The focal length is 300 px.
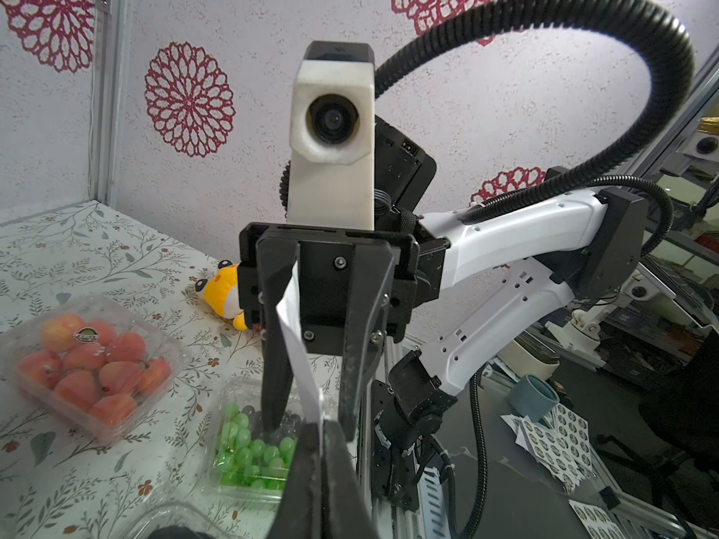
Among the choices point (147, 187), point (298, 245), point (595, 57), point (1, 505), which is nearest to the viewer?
point (298, 245)

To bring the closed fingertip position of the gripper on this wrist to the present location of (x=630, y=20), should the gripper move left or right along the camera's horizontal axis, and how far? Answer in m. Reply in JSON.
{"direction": "right", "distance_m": 0.090}

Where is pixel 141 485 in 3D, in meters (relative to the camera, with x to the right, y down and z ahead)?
(-0.233, 0.217, 0.301)

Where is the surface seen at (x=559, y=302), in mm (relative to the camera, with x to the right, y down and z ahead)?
(226, 36, 373)

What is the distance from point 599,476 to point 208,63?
111.5cm

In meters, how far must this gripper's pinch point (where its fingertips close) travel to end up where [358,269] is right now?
0.062

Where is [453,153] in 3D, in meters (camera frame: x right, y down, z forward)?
(0.178, -0.212, 0.607)

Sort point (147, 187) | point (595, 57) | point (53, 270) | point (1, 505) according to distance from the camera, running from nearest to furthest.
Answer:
point (1, 505) → point (53, 270) → point (595, 57) → point (147, 187)

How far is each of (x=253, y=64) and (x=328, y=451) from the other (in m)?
0.681

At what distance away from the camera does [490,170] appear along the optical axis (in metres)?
0.617

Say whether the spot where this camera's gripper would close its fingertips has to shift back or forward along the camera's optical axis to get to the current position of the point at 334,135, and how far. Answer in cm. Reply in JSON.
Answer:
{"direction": "forward", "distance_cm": 4.1}

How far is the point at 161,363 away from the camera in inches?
13.96

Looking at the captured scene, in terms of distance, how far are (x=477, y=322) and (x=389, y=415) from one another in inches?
7.46

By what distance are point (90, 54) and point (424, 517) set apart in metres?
0.954

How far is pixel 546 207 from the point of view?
31.1cm

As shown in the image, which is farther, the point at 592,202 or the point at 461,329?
the point at 461,329

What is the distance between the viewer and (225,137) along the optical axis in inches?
24.59

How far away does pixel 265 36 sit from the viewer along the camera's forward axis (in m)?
0.549

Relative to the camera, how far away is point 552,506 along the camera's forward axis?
0.554m

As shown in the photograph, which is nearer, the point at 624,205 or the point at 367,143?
the point at 367,143

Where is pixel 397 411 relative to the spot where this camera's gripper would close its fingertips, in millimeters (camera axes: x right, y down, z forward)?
(63, 148, 364)

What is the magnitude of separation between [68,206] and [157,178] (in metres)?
0.186

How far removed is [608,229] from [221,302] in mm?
524

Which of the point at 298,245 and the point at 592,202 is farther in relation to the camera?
the point at 592,202

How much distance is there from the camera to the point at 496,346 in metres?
0.405

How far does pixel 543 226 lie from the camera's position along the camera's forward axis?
308 mm

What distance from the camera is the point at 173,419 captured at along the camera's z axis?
367 mm
